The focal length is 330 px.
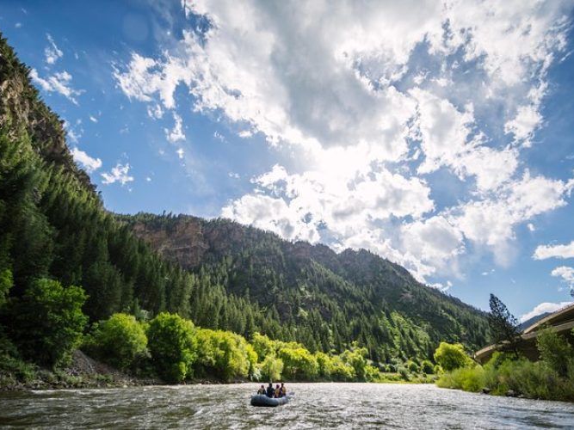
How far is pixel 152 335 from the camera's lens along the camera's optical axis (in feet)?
242

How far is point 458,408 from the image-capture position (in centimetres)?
3758

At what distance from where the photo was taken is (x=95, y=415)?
2481cm

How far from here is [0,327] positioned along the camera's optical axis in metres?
44.1

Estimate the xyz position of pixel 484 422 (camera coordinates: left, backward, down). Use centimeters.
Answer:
(-1565, -2608, 1644)

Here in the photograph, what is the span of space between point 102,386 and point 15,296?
21365 millimetres

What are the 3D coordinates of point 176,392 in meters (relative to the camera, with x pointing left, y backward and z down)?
(16.88, -50.30, 27.23)

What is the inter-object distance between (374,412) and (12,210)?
225 ft

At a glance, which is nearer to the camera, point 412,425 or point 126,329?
point 412,425

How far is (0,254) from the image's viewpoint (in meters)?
45.8

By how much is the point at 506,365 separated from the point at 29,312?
73.0 m

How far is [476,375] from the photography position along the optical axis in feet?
201

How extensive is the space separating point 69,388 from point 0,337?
11.2 metres

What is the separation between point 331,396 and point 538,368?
110ft

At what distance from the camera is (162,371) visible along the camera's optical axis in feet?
233

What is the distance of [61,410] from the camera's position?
2600cm

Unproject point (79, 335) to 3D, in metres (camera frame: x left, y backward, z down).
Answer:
(31.30, -49.49, 18.25)

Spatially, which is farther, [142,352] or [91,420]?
[142,352]

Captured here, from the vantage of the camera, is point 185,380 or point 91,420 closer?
point 91,420

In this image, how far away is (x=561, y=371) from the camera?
127 feet

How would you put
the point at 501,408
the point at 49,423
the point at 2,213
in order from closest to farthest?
the point at 49,423, the point at 501,408, the point at 2,213

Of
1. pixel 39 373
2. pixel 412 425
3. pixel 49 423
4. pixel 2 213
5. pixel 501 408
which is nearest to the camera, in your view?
pixel 49 423

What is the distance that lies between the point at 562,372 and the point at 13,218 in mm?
86270
